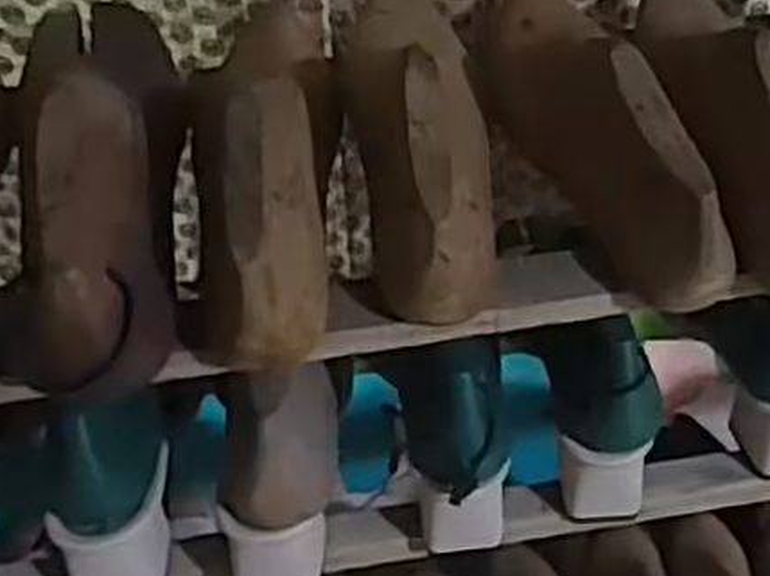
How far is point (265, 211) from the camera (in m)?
0.484
